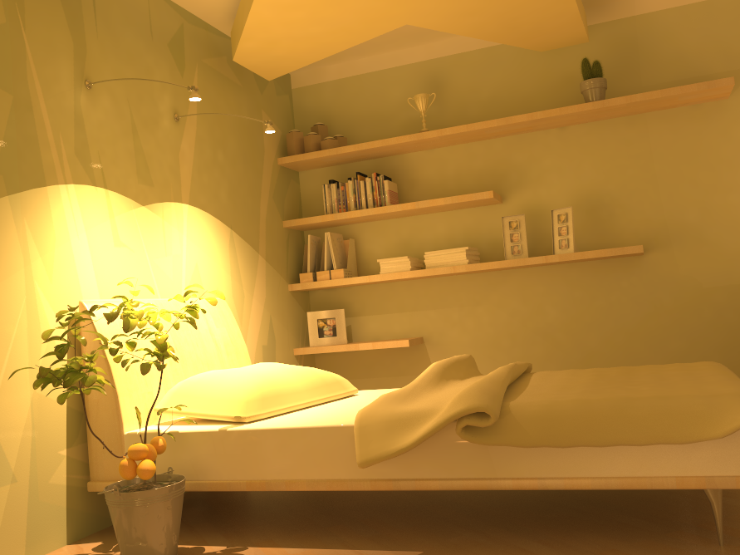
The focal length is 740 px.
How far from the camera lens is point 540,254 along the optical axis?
4356 millimetres

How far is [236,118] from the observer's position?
419 cm

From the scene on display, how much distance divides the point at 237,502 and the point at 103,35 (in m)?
2.08

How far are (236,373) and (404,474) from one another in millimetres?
915

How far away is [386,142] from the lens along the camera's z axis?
439 cm

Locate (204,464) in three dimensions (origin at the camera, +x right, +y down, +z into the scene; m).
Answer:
(-0.58, 0.66, 2.59)

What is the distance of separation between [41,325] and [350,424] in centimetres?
120

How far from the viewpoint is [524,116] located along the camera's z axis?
410cm

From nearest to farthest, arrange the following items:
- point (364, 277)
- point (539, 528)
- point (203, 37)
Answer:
point (539, 528) → point (203, 37) → point (364, 277)

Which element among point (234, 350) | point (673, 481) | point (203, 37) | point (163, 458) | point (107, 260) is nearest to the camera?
point (673, 481)

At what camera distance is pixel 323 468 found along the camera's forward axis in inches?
95.9

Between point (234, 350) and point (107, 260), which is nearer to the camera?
point (107, 260)

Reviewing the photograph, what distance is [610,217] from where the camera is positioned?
13.9 ft

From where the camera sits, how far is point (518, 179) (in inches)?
174

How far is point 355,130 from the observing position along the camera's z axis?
478 centimetres

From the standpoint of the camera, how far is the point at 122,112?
324cm

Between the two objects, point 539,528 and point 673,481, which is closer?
point 673,481

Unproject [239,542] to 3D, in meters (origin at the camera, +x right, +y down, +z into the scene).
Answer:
(-0.45, 0.91, 2.53)

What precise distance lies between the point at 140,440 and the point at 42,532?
1.46 ft

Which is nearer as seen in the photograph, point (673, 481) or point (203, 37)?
point (673, 481)

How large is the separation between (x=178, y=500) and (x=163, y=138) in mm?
1823

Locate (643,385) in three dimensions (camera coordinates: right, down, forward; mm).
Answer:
(886, 352, 2395)

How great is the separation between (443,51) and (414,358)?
6.32 feet
